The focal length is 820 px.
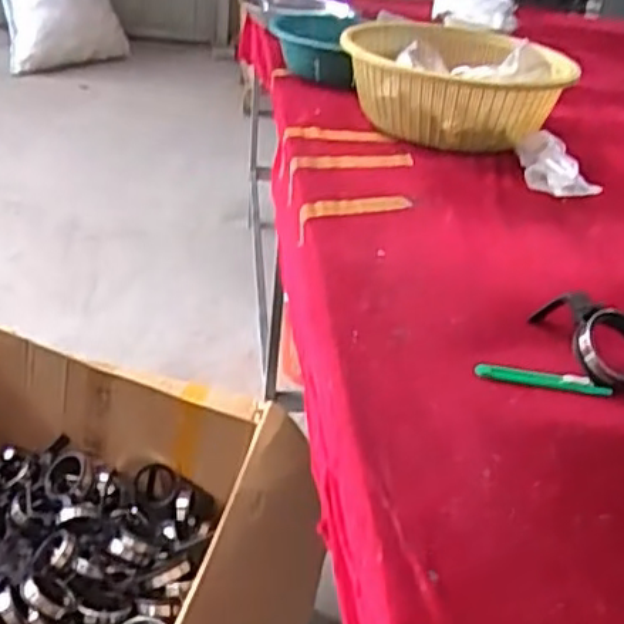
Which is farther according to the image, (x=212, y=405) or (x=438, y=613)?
(x=212, y=405)

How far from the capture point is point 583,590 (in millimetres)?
509

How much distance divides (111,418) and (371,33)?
74.5 centimetres

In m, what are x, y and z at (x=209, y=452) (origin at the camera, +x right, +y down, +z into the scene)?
(-0.160, 0.221, 1.296)

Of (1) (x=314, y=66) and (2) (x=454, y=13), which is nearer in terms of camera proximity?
(1) (x=314, y=66)

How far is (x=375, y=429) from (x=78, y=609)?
56.8cm

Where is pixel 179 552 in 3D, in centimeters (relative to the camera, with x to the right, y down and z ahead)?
(-17.8, 32.5, 111.8)

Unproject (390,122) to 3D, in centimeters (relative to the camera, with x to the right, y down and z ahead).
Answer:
(11.5, -27.7, 120.9)

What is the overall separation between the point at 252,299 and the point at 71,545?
3.561ft

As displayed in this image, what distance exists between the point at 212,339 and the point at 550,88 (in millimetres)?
1120

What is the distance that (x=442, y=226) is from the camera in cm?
97.2

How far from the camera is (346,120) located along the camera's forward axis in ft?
4.102

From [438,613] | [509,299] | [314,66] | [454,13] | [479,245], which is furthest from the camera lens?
[454,13]

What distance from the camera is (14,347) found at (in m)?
1.287

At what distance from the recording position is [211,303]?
6.918ft

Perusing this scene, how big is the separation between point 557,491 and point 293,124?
791 mm

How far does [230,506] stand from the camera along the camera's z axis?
103.9cm

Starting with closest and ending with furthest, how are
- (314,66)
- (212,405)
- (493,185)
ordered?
(493,185), (212,405), (314,66)

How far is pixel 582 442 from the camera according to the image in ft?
2.096

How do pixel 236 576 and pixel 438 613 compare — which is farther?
pixel 236 576

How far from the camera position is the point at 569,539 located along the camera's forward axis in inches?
21.63

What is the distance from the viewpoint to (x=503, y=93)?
110.7cm

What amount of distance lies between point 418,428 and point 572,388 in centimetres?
15.6
